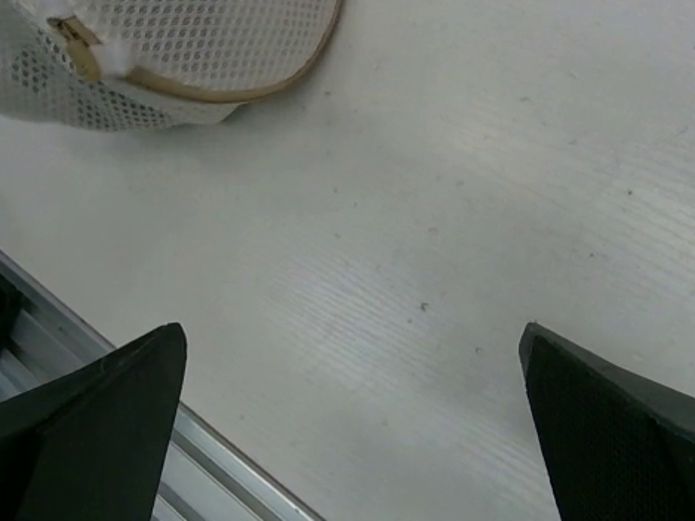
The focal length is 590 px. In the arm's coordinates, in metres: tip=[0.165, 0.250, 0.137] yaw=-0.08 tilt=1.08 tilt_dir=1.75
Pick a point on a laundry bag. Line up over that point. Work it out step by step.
Laundry bag: at (97, 9)
Going straight down, the gripper lands at: (472, 332)
Gap right in the picture ≈ -0.106 m
Gap up in the picture ≈ 0.118 m
Picture right, in the arm's axes = (cos(yaw), sin(yaw)) = (cos(-0.08), sin(-0.08)) = (0.997, -0.080)
Picture up, in the arm's axes = (-sin(yaw), cos(yaw)) = (0.080, 0.997)
Move = gap right × picture right + gap up × picture up = -0.106 × (0.997, -0.080) + 0.118 × (0.080, 0.997) = (-0.096, 0.126) m
Target = tip + move = (0.165, 0.250) + (-0.096, 0.126) = (0.069, 0.376) m
Length of the move = √((-0.096)² + 0.126²) = 0.158 m
Lined up to begin with (within 0.02 m)? 0.158 ≥ 0.02, so no
